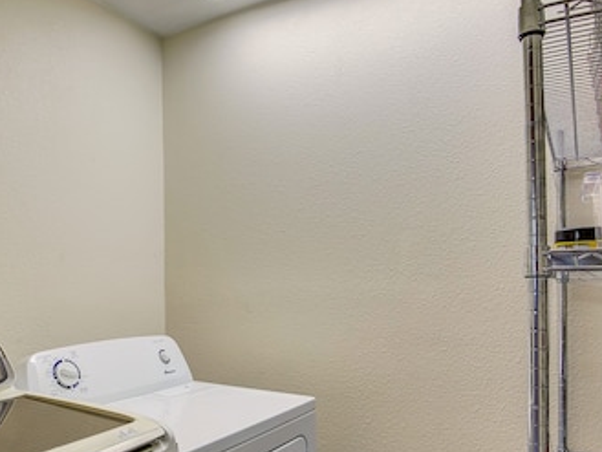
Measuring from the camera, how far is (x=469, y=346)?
1810mm

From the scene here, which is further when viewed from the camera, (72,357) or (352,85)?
(352,85)

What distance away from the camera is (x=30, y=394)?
46.5 inches

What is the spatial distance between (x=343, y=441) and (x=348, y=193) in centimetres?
94

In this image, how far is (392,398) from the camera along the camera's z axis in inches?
74.2

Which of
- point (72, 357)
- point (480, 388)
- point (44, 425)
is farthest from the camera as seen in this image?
point (480, 388)

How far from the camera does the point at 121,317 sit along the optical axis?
6.81ft

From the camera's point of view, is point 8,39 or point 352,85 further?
point 352,85

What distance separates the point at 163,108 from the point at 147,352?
1.20 m

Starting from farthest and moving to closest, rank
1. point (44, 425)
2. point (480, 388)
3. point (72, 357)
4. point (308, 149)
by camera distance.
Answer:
1. point (308, 149)
2. point (480, 388)
3. point (72, 357)
4. point (44, 425)

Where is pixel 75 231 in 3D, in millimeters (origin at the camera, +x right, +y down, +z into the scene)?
(-887, 21, 1903)

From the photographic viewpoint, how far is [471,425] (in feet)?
5.83

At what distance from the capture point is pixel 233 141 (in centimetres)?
226

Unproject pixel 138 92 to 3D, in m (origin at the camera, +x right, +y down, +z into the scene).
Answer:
(-0.74, -0.59, 2.29)

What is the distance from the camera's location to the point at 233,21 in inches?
91.4

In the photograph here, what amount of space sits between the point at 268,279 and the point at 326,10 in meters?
1.08

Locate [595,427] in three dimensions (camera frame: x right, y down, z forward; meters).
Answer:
(0.86, 0.62, 1.67)

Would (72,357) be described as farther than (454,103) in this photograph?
No

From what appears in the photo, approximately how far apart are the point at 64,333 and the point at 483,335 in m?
1.49

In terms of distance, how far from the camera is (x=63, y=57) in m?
1.92

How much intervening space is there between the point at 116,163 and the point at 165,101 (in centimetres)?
46

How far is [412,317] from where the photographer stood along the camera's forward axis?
1.89 meters

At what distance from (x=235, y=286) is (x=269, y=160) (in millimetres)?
550
